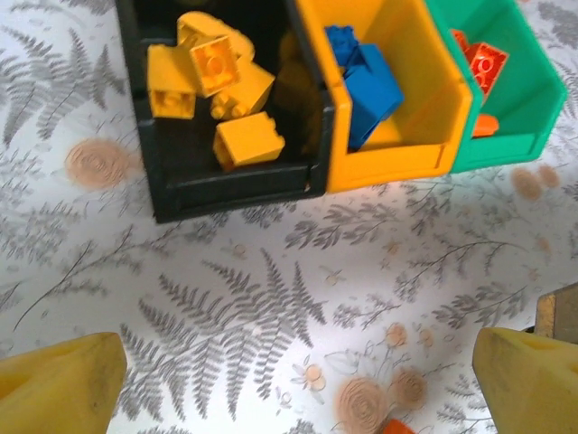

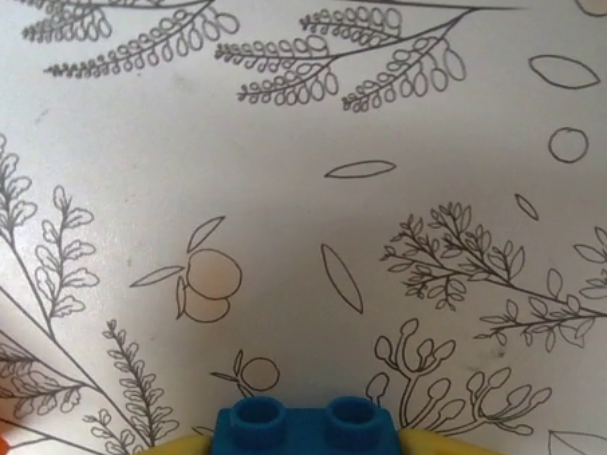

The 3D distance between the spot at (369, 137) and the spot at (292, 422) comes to 5 centimeters.
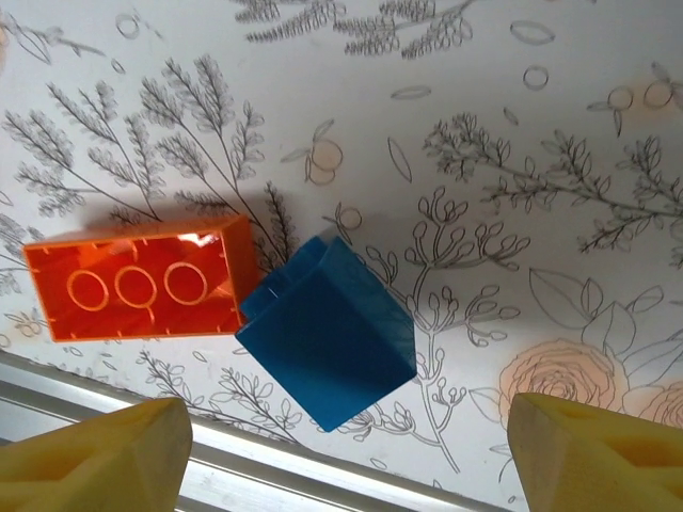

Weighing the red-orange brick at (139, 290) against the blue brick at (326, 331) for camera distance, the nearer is the blue brick.
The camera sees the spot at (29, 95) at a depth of 13 centimeters.
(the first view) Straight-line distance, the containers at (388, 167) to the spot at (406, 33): 13 centimeters.
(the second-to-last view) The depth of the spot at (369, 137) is 8 centimeters.
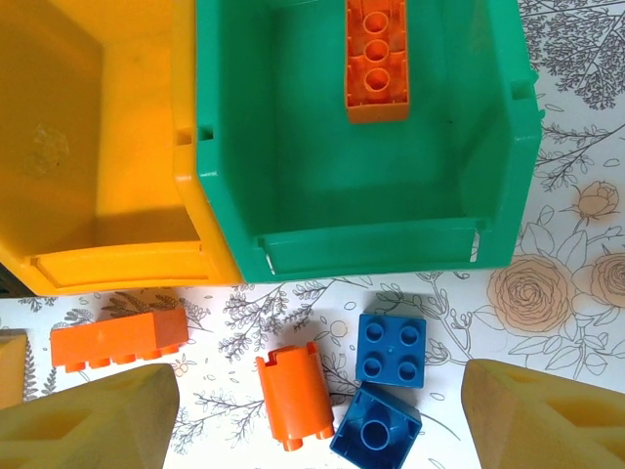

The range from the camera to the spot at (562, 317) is 18 centimeters.
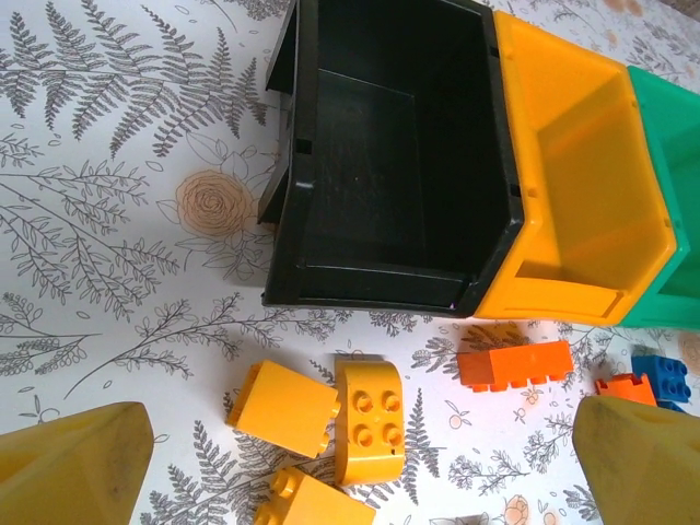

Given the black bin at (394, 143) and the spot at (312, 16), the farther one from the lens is the black bin at (394, 143).
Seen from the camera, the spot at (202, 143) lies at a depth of 24 centimeters.
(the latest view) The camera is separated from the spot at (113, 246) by 21 centimeters.
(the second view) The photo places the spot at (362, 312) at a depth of 9 centimeters.
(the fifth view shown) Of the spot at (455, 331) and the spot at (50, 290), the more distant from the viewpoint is the spot at (455, 331).
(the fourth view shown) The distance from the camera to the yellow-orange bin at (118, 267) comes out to 19 centimeters.
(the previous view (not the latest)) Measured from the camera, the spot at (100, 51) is 25 centimeters away.
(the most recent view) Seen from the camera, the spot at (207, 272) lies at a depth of 22 centimeters.
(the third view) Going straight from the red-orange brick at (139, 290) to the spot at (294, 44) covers 9 centimeters.
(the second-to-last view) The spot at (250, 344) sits 21 centimeters from the camera.
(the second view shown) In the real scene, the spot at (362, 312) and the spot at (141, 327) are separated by 4 centimeters, point to point.
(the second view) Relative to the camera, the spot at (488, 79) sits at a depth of 8 centimeters.
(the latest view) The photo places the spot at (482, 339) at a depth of 28 centimeters.
